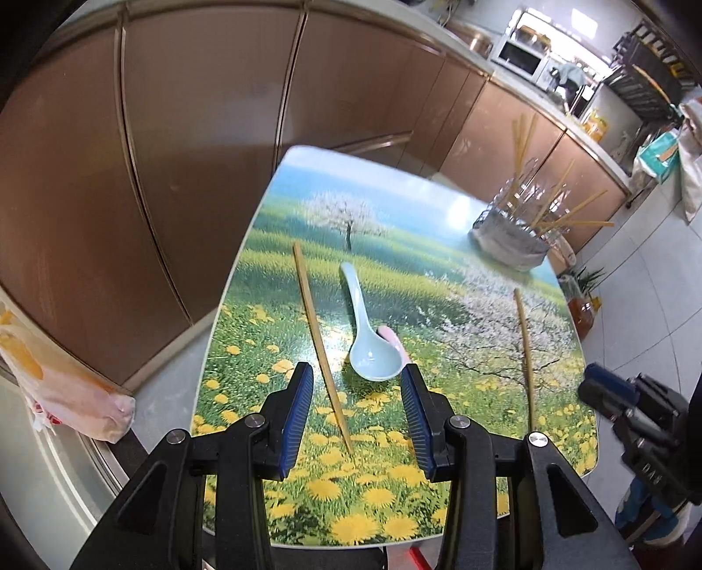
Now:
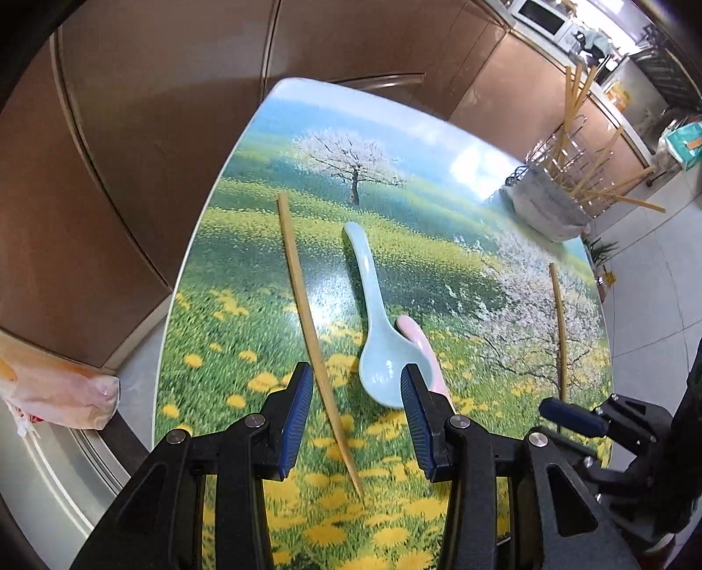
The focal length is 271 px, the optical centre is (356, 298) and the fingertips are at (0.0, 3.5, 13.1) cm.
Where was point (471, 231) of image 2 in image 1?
[440, 267]
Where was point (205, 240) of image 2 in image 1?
[242, 272]
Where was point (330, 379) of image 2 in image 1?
[330, 366]
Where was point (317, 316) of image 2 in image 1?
[321, 324]
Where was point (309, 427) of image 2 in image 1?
[314, 399]
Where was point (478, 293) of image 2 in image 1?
[443, 312]
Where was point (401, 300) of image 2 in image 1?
[381, 315]
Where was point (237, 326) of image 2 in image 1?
[266, 329]
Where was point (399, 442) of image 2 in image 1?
[381, 415]
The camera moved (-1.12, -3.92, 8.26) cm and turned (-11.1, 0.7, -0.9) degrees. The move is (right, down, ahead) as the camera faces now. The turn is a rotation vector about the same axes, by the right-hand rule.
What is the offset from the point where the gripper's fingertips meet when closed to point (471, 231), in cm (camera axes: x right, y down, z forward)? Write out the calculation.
Same point in image 1: (440, 267)
Lens distortion: too large to triangulate
Estimated depth ≈ 27.0 cm
Right of the camera ≈ 12.6 cm
Down from the camera ≈ -7.3 cm
Offset = (right, down, depth) − fingertips = (12.6, -7.3, 27.0) − (0.0, 3.5, 13.1) = (12.6, -10.8, 13.9) cm
Between the fingers? no
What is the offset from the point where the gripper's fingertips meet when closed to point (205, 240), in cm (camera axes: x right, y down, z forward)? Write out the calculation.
Same point in image 1: (242, 272)
Lens distortion: too large to triangulate
Estimated depth ≈ 17.8 cm
Right of the camera ≈ -11.4 cm
Down from the camera ≈ -4.4 cm
Offset = (right, down, depth) − fingertips = (-11.4, -4.4, 17.8) − (0.0, 3.5, 13.1) = (-11.4, -7.9, 4.7) cm
Between the fingers? no
